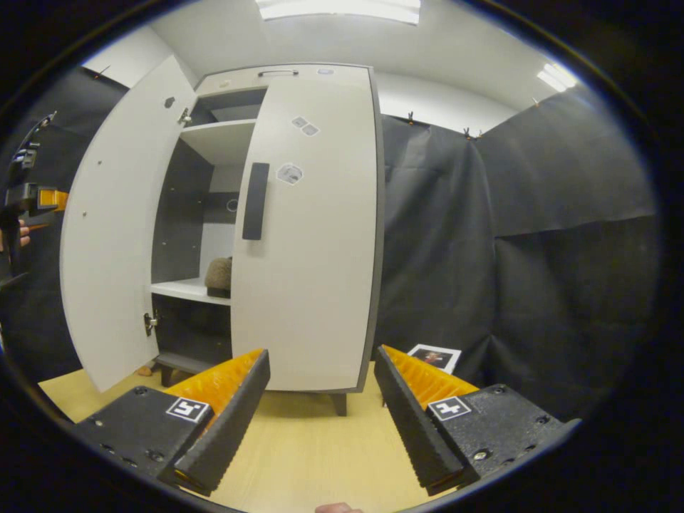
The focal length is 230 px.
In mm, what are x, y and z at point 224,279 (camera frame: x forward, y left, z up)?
(376, 216, -48)

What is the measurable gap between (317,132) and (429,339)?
3.377 feet

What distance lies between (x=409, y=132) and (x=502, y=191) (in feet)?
1.866

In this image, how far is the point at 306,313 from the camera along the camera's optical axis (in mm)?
390

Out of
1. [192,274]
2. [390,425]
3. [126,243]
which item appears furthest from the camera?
[192,274]

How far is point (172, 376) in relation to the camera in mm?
434

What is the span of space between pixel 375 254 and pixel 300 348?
0.241m

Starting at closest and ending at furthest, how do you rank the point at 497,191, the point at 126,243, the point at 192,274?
the point at 126,243
the point at 192,274
the point at 497,191

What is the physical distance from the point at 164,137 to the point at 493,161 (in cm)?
130.6

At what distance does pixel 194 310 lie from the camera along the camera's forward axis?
596 mm

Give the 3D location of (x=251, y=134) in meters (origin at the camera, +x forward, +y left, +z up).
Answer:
(0.451, 0.212, 0.344)

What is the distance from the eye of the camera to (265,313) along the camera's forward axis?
1.216 ft

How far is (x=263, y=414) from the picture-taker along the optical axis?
396 mm

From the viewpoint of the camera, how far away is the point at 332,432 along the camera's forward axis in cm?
35.8

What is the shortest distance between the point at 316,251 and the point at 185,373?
1.942ft

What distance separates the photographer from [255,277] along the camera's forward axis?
36.8 cm

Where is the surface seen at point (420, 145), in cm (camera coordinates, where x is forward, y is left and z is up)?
(97.2, -41.0, 62.7)

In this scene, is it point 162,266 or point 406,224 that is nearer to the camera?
point 162,266

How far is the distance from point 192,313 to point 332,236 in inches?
21.30

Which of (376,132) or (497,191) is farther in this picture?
(497,191)

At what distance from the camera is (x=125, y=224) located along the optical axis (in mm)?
280

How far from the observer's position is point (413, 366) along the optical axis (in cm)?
11.5
